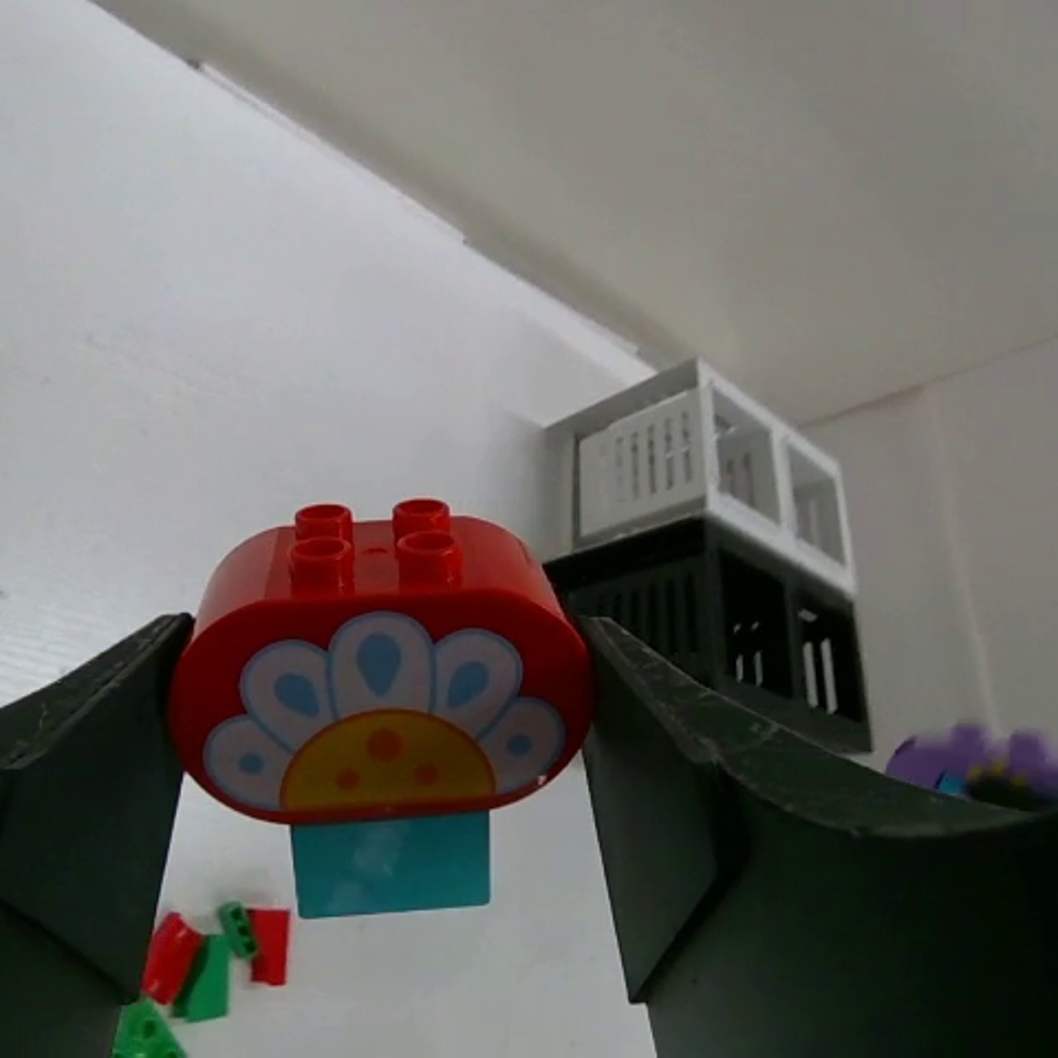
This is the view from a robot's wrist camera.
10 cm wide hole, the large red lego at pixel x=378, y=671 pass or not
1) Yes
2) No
1)
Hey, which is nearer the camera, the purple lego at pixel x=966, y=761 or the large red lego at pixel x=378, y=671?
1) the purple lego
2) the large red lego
2)
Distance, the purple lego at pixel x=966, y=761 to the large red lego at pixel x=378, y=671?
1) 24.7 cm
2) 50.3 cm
1)
